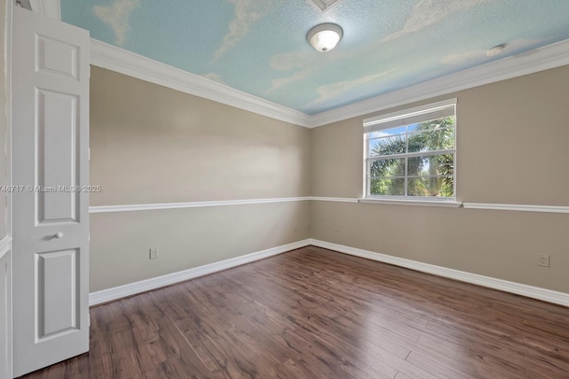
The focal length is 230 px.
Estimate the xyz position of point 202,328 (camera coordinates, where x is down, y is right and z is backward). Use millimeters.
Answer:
(1174, -694, -1898)

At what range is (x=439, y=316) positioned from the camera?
2.11 m

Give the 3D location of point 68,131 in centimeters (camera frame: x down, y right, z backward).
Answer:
(-39, -146, -149)

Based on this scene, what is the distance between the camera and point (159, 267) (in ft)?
8.66

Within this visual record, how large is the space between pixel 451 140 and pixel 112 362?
414cm

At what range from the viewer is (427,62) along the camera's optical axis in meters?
2.58

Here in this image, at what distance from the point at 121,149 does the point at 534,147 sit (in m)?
4.42

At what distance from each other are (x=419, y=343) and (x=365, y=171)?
262cm

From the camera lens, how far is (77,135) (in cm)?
153

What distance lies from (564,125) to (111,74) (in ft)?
15.3

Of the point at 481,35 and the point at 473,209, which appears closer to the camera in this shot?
the point at 481,35

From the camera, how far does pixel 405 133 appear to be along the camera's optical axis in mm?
3462

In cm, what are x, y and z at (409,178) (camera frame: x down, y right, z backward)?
(-16, 187, -344)

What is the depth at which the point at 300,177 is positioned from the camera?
14.7 feet

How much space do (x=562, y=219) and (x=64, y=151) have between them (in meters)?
4.41

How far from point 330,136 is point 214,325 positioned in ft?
11.6

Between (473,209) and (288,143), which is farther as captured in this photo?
(288,143)

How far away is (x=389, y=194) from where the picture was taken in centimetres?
365

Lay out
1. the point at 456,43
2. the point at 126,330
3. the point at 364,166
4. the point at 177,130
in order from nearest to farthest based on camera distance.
the point at 126,330 < the point at 456,43 < the point at 177,130 < the point at 364,166

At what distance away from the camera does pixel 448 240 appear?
118 inches

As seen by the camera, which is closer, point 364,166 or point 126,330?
point 126,330

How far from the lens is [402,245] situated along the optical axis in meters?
3.39

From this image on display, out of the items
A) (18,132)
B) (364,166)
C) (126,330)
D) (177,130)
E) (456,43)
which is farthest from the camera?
(364,166)
